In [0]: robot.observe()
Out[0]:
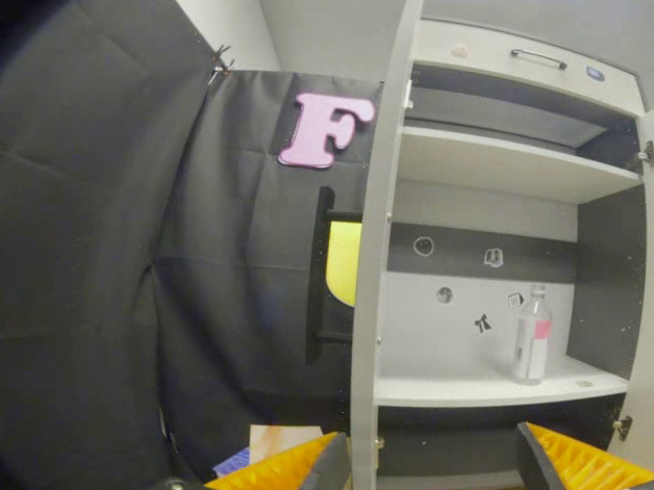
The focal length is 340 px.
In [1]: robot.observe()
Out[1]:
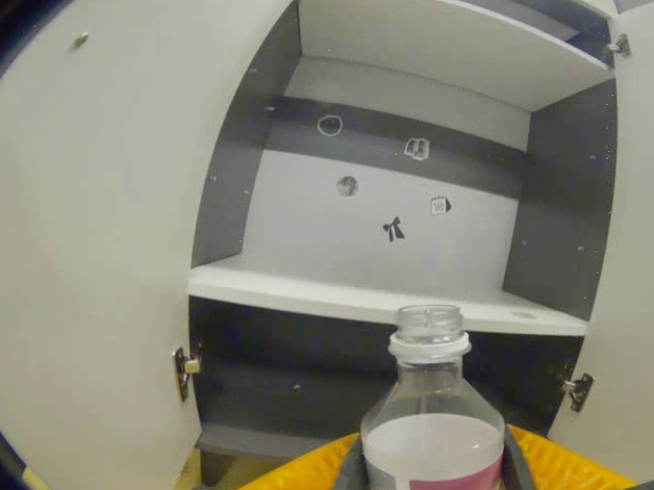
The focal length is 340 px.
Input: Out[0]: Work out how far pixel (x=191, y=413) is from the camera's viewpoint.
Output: 1.067 meters
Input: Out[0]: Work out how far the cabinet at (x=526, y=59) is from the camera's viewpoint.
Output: 0.474 meters
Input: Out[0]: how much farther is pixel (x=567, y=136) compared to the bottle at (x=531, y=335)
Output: 0.153 meters
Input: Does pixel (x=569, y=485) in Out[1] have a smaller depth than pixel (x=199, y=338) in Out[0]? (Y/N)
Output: Y
